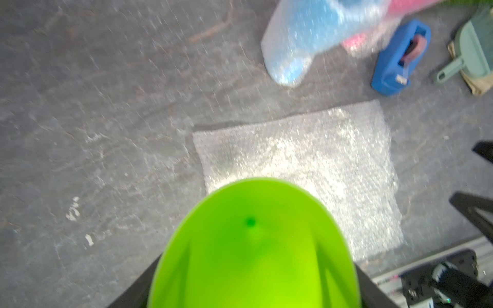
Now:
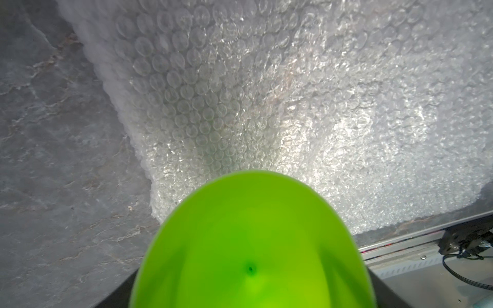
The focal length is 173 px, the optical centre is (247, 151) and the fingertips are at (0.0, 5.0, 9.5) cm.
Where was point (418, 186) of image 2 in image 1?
[359, 228]
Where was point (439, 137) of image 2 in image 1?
[352, 195]
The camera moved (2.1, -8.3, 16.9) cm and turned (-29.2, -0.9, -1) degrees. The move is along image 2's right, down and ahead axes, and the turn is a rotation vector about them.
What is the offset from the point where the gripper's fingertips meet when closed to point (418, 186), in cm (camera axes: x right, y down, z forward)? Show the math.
Match in image 1: (359, 228)
Lens distortion: small
Corrected for the turn = (359, 228) rotated by (29.2, 0.9, 1) degrees = (353, 137)
Parallax in x = 353 − 418 = -65 px
Pixels from centre = 353 − 247 = 106 px
Depth = (focal length × move right − pixels from centre × move ahead) / parallax = (173 × 2.1 − 106 × 16.9) / (-65) = (363.3 − 1791.4) / (-65) = -1428.1 / (-65) = 22.0 cm
Right of the camera ≈ 21.8 cm
Down from the camera ≈ 4.2 cm
From the fingertips = (right, down, depth) − fingertips = (21.8, 4.2, 22.0) − (0.0, 5.0, 9.5) = (21.8, -0.8, 12.5) cm
Between the fingers? no
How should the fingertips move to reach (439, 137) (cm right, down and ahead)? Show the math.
Match in image 1: (352, 195)
Lens distortion: small
Corrected for the turn = (352, 195) rotated by (29.2, 0.9, 1) degrees = (356, 107)
Parallax in x = 356 − 439 = -83 px
Pixels from centre = 356 − 247 = 109 px
Depth = (focal length × move right − pixels from centre × move ahead) / parallax = (173 × 2.1 − 109 × 16.9) / (-83) = (363.3 − 1842.1) / (-83) = -1478.8 / (-83) = 17.8 cm
Right of the camera = (x − centre x) × depth / focal length = (439 − 247) × 17.8 / 173 = 19.8 cm
Down from the camera = (y − centre y) × depth / focal length = (137 − 151) × 17.8 / 173 = -1.4 cm
From the fingertips = (right, down, depth) − fingertips = (19.8, -1.4, 17.8) − (0.0, 5.0, 9.5) = (19.8, -6.4, 8.3) cm
Between the fingers? no
